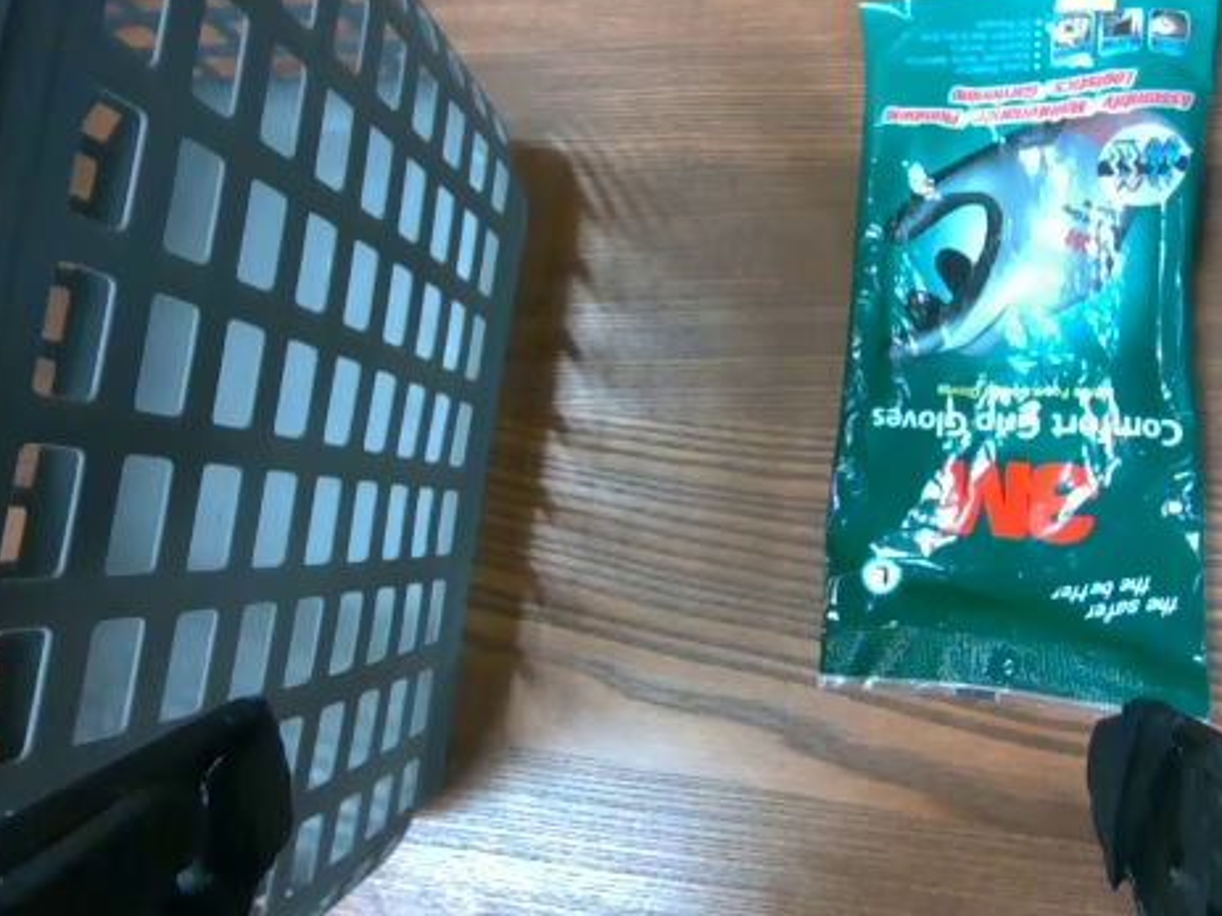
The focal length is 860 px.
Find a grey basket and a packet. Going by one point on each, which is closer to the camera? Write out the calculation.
Grey basket: at (186, 399), depth ≈ 19.8 cm
Packet: at (1020, 484), depth ≈ 33.1 cm
Comparison: 19.8 < 33.1
Closer to the camera: grey basket
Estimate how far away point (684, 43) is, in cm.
40.7
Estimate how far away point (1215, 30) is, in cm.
32.9
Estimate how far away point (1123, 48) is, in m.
0.336
